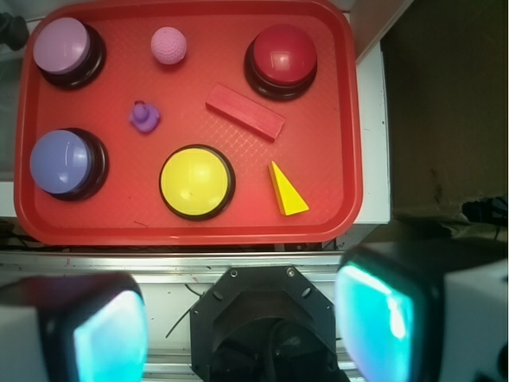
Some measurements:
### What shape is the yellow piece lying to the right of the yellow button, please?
A narrow triangular wedge

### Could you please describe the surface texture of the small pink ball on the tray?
The pink ball is covered in small dimples, like a golf ball.

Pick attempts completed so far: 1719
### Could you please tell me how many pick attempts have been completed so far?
1719 pick attempts

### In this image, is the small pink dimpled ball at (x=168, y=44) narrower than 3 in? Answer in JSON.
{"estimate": true}

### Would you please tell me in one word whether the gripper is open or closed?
Open

